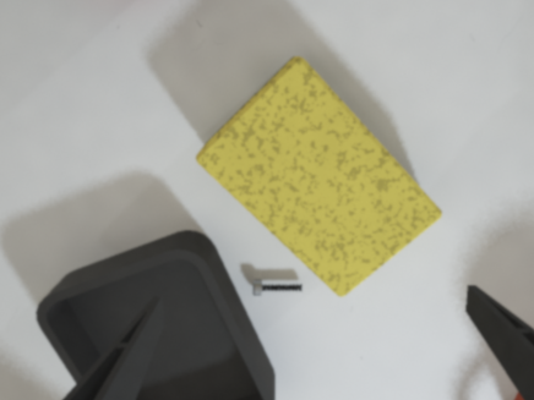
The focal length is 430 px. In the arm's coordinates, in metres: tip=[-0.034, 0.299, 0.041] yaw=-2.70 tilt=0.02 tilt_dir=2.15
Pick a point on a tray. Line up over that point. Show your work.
Tray: at (190, 349)
Where the gripper would land: (304, 231)
Offset right in the image ≈ -0.070 m
Offset up in the image ≈ -0.091 m
Image right, in the arm's axes = (cos(yaw), sin(yaw)) = (cos(-2.70), sin(-2.70)) = (-0.904, -0.427)
Image up, in the arm's axes = (-sin(yaw), cos(yaw)) = (0.427, -0.904)
Move = offset right · image right + offset up · image up = -0.070 · (-0.904, -0.427) + (-0.091) · (0.427, -0.904) = (0.024, 0.112) m
Goal = tip + move = (-0.034, 0.299) + (0.024, 0.112) = (-0.010, 0.411) m
Length of the move = √(0.024² + 0.112²) = 0.115 m
Lined up before moving (within 0.02 m)? 0.115 ≥ 0.02, so no
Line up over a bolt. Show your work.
Bolt: at (276, 288)
Where the gripper would land: (304, 231)
Offset right in the image ≈ -0.016 m
Offset up in the image ≈ -0.047 m
Image right, in the arm's axes = (cos(yaw), sin(yaw)) = (cos(-2.70), sin(-2.70)) = (-0.904, -0.427)
Image up, in the arm's axes = (-sin(yaw), cos(yaw)) = (0.427, -0.904)
Move = offset right · image right + offset up · image up = -0.016 · (-0.904, -0.427) + (-0.047) · (0.427, -0.904) = (-0.006, 0.049) m
Goal = tip + move = (-0.034, 0.299) + (-0.006, 0.049) = (-0.040, 0.348) m
Length of the move = √((-0.006)² + 0.049²) = 0.049 m
Lined up before moving (within 0.02 m)? 0.049 ≥ 0.02, so no
